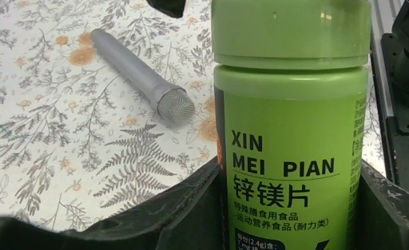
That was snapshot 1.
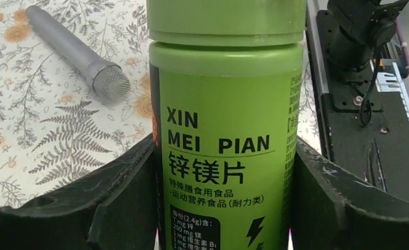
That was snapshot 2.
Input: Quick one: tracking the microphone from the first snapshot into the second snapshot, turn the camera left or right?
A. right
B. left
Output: B.
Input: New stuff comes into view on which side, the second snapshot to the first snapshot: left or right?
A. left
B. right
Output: A.
